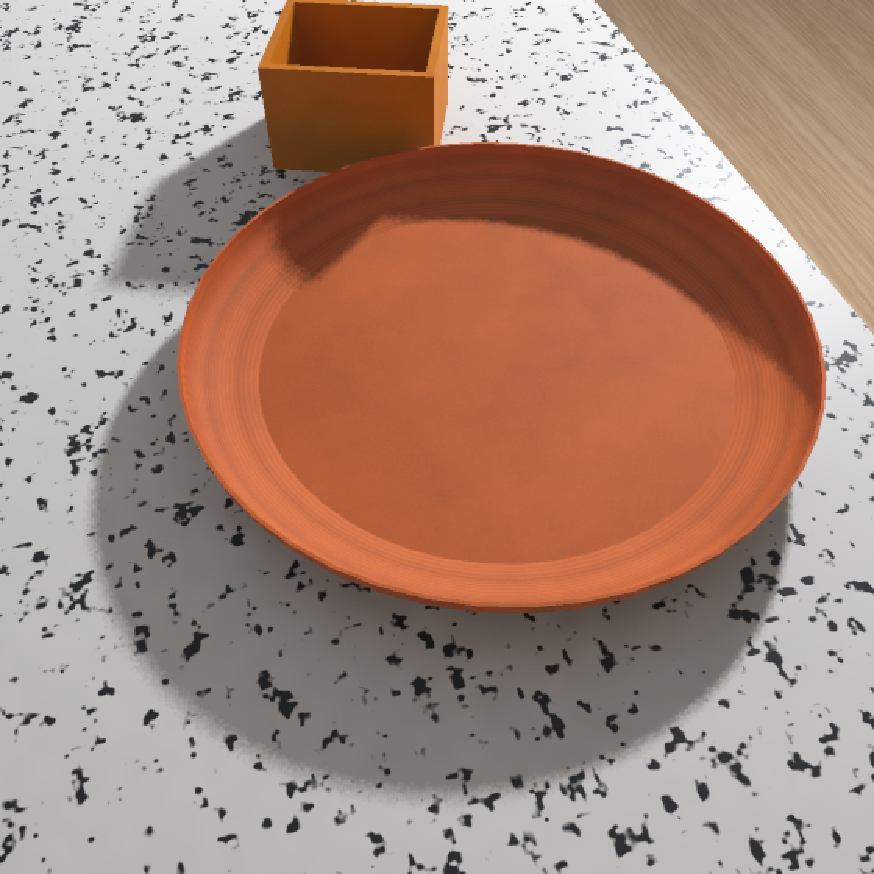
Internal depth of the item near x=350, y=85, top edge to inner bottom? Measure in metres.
0.045
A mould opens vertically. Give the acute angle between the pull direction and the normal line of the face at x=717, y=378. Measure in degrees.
0
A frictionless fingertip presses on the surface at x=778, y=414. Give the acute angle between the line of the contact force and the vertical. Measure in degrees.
27
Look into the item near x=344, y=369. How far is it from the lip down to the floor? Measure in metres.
0.018
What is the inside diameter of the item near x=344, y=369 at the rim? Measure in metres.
0.219
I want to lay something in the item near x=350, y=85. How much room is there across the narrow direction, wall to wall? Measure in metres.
0.053
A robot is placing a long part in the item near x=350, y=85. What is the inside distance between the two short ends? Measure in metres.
0.065
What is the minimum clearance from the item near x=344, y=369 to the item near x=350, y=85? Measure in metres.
0.007
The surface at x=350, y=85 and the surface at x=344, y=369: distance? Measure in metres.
0.129
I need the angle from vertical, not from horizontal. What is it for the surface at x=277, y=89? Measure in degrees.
0
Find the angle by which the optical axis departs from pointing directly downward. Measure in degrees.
39
